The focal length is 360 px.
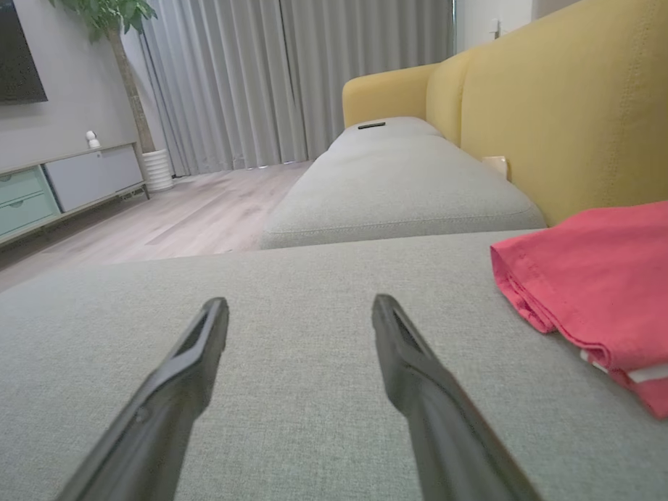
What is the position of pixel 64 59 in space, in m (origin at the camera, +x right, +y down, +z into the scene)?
(-2.091, -1.504, 2.630)

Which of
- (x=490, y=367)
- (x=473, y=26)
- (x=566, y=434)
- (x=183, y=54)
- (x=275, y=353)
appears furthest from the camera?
(x=183, y=54)

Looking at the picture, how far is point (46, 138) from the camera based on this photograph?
2413 mm

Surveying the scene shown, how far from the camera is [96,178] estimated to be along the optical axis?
245.9 centimetres

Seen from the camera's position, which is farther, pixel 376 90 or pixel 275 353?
pixel 376 90

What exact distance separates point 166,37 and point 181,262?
4.097 metres

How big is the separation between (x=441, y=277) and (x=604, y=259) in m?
0.124

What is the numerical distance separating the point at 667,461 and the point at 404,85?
287.6 cm

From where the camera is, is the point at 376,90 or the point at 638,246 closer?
the point at 638,246

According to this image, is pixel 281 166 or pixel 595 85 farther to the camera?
pixel 281 166

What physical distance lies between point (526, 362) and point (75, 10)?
12.645 feet

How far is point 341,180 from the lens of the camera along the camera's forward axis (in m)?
0.921

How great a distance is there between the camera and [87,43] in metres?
2.881

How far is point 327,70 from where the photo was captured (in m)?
3.602

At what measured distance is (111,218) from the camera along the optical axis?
2543mm

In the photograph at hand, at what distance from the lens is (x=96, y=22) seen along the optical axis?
283.8 cm

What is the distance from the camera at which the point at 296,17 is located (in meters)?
3.453

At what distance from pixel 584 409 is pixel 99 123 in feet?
12.175

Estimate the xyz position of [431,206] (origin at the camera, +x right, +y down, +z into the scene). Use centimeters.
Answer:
(17.9, -8.1, 69.7)

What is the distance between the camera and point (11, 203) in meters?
1.818

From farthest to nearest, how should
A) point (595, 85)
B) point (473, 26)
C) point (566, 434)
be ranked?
point (473, 26) → point (595, 85) → point (566, 434)

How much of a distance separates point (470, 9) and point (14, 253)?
11.452ft

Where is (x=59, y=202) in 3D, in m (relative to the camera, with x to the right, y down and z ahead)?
(-1.757, -0.315, 2.126)
